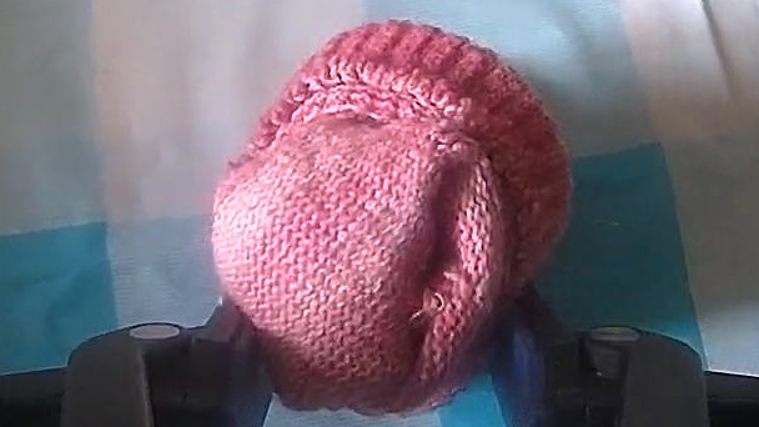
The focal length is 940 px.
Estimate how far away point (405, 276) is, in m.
0.112
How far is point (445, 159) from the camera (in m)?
0.116
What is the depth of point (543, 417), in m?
0.098
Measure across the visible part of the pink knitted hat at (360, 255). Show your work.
Actual span ≈ 5.5 cm
Opposite edges: (277, 392), (487, 50)
Span in the image = √((487 − 277)² + (392 − 50)²) = 401 px
